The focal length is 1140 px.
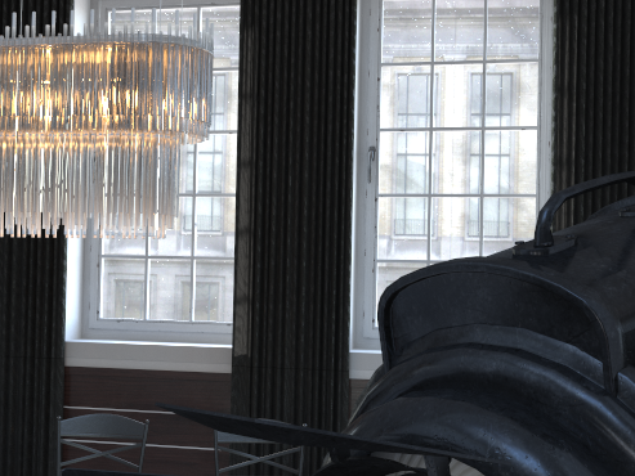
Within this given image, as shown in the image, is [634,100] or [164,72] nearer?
[164,72]

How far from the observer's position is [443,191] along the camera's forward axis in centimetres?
600

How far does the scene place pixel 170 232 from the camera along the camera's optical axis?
20.5 ft

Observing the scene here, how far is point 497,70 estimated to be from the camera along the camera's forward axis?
19.6 ft

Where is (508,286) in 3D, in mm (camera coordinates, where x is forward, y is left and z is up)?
(609, -99, -26)

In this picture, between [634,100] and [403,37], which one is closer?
[634,100]

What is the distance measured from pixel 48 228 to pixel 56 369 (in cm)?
210

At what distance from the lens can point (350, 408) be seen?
5.66 m

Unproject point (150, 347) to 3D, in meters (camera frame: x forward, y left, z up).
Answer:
(5.87, 0.87, -0.57)

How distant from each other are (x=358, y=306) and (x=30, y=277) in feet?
5.70

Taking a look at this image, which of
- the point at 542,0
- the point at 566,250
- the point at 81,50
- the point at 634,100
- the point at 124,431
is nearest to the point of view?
the point at 566,250

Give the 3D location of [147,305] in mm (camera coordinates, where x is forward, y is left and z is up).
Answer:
(6243, 939, -373)

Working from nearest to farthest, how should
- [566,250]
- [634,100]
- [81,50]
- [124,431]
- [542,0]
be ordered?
[566,250] < [81,50] < [124,431] < [634,100] < [542,0]

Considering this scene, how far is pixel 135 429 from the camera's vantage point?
4.84 metres

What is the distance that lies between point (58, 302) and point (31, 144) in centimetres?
209

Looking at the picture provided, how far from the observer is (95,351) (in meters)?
5.92

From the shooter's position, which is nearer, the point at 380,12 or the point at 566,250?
the point at 566,250

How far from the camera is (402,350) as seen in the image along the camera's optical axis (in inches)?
26.5

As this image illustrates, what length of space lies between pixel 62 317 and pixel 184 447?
3.06ft

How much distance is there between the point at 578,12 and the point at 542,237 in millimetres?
5110

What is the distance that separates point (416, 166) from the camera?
19.8 ft

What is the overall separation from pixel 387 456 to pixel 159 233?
3.34 m

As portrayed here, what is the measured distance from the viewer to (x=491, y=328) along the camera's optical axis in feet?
2.04
